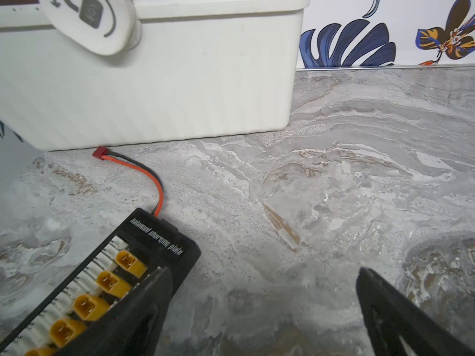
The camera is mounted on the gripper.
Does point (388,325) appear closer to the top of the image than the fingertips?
No.
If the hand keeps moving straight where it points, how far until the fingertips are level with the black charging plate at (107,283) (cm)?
2.4 cm.
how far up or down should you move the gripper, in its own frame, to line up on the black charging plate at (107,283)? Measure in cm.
3.7 cm down.
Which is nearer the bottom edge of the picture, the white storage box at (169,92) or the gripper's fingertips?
The gripper's fingertips.
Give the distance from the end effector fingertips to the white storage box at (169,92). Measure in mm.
186 mm.
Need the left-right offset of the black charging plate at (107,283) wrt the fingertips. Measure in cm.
10.5 cm to the left.
